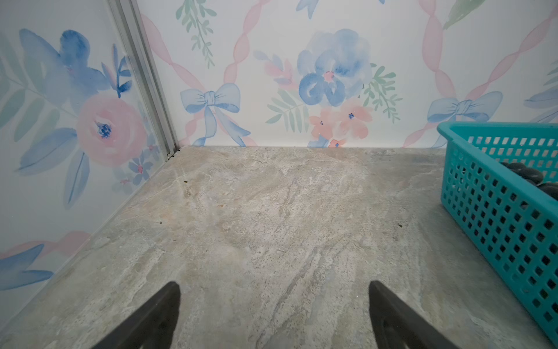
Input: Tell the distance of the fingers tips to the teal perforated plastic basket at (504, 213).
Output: 23.2 cm.
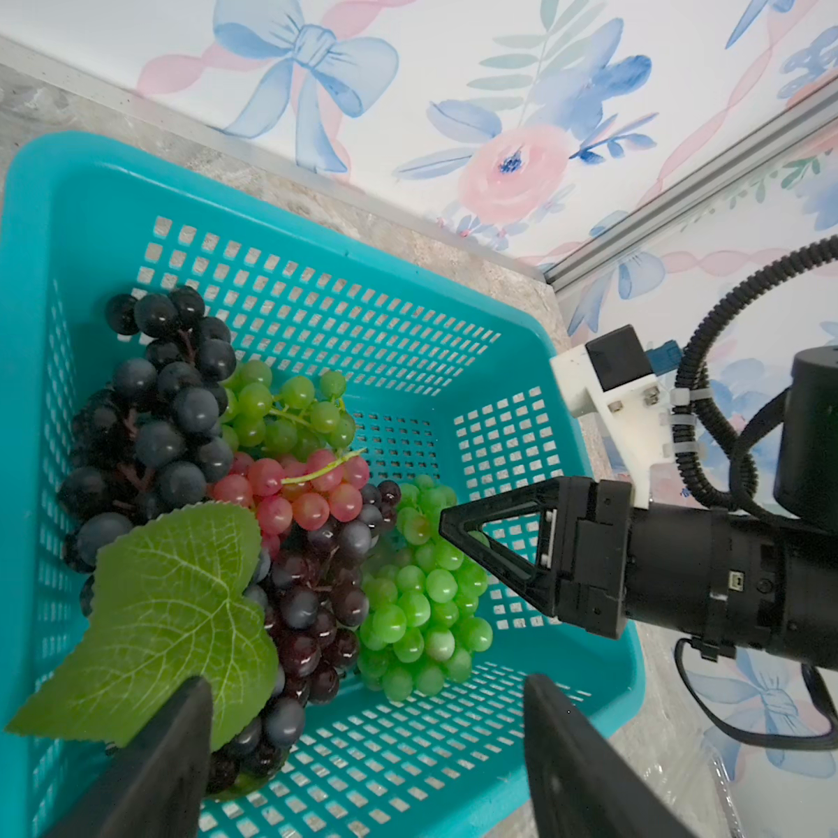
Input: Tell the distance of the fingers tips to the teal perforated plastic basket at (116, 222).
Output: 19.2 cm.
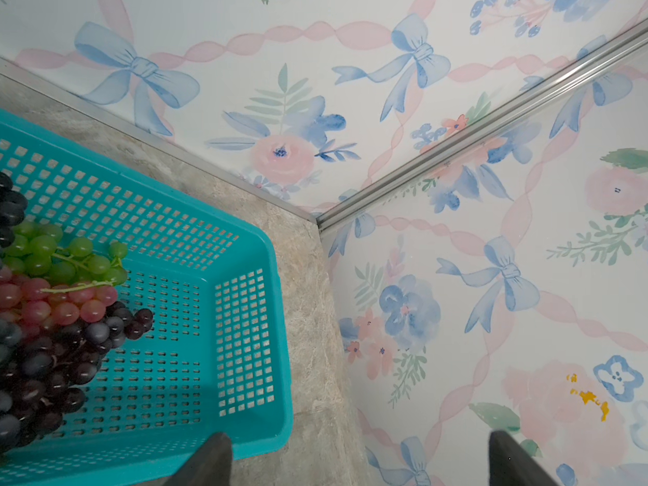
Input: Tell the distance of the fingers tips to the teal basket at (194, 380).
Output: 41.3 cm.
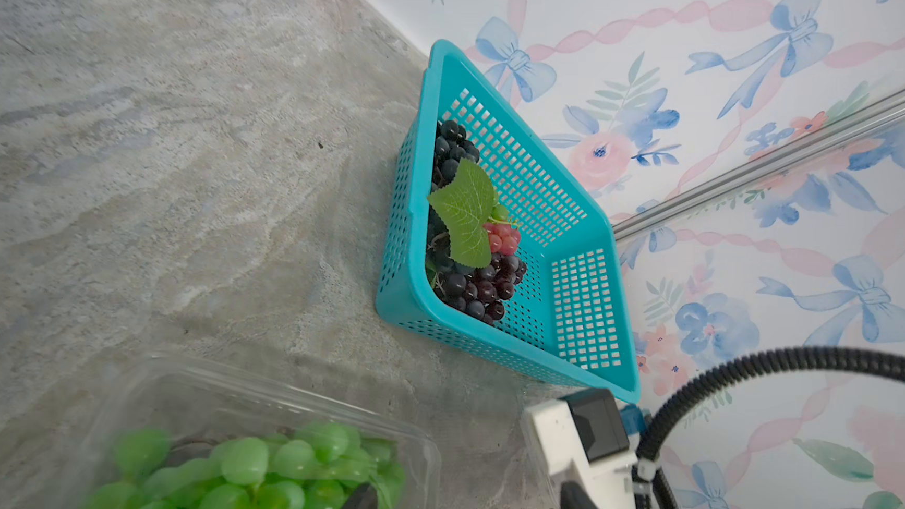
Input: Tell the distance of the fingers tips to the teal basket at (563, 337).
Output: 41.7 cm.
